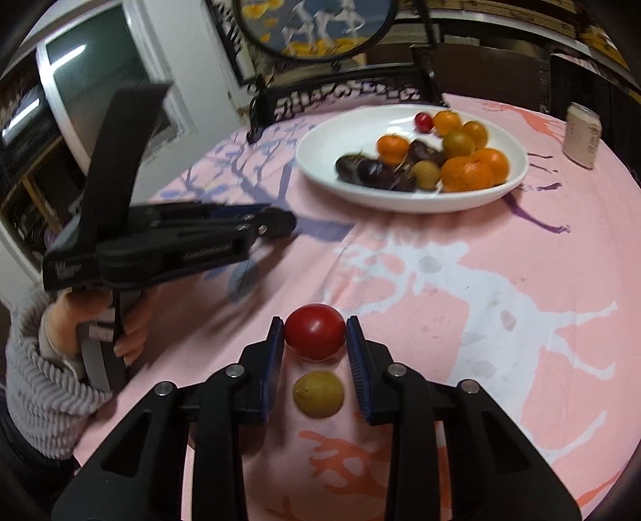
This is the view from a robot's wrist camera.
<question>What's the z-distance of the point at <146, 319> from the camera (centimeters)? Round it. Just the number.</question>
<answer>14</answer>
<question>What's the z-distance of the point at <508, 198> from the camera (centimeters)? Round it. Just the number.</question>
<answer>18</answer>
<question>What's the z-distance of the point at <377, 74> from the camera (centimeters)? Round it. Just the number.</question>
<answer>36</answer>
